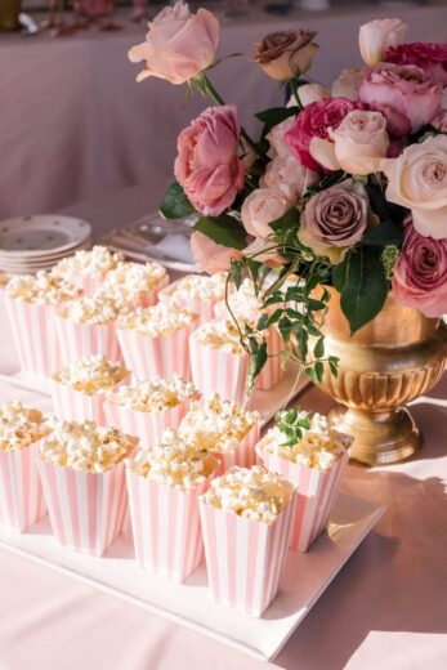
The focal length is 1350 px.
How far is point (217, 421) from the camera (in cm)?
107.9
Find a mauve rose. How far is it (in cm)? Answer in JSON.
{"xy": [210, 160], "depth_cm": 103.8}
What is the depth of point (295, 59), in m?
1.105
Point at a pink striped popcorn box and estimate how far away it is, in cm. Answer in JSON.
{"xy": [245, 557], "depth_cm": 95.9}
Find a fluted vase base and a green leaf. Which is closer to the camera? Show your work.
Fluted vase base: at (379, 434), depth ≈ 117.5 cm
Green leaf: at (363, 287), depth ≈ 101.4 cm
Depths: 101.4 < 117.5
Answer: green leaf
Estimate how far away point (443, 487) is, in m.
1.133
